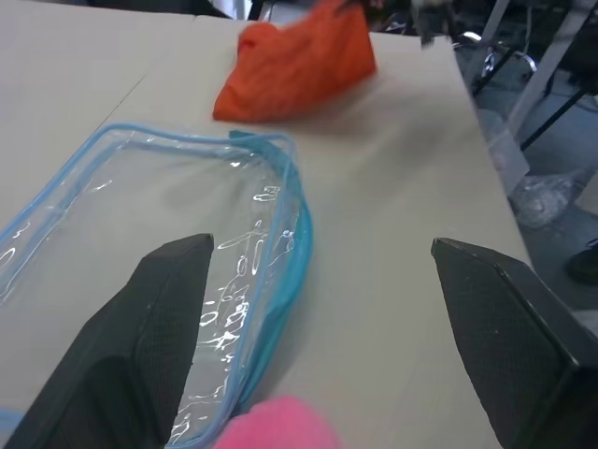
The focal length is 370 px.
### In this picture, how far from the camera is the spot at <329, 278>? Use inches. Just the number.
9.2

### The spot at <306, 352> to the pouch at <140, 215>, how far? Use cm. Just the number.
16.6

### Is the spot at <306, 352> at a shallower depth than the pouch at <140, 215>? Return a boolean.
True

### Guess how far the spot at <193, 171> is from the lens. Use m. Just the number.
0.316

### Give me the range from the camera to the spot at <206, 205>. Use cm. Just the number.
28.7

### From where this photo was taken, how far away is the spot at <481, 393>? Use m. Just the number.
0.074

